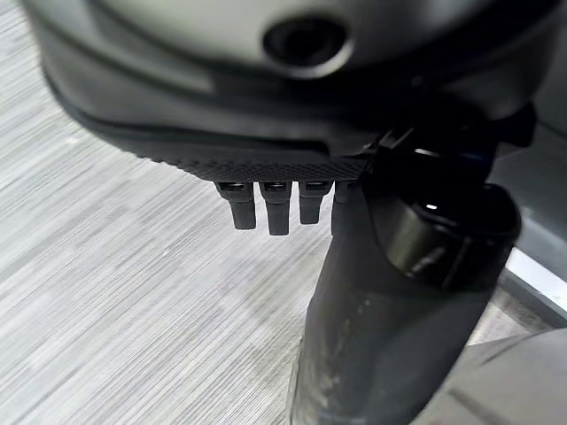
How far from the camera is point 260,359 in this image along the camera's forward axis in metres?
0.50

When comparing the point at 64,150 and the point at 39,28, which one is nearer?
the point at 39,28

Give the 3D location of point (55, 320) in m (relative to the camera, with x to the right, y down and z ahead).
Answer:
(-0.493, 0.195, 0.548)

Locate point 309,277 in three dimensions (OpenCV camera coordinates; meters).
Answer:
(0.029, 0.109, 0.549)

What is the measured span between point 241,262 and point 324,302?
0.52 meters

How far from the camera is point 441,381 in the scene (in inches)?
2.41

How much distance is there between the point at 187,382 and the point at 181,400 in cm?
3.1

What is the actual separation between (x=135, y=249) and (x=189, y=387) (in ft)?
1.02

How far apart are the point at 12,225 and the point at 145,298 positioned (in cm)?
40.9

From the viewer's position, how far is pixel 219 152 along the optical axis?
0.06 meters

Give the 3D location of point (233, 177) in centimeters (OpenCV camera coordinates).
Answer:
(-2.0, -1.5, 8.5)

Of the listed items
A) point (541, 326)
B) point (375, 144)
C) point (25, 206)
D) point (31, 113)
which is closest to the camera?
point (375, 144)

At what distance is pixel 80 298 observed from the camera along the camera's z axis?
1.842 feet

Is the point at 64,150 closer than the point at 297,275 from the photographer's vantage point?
No

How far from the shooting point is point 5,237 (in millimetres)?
626

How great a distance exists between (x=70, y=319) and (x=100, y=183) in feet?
1.05

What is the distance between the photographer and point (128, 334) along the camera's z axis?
530 millimetres

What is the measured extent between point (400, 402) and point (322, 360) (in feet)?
0.06

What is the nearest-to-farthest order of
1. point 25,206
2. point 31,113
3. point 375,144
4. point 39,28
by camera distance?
point 39,28 → point 375,144 → point 25,206 → point 31,113

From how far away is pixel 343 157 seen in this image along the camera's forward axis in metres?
0.06

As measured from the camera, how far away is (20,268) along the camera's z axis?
59.3cm

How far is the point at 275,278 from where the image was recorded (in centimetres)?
55.3
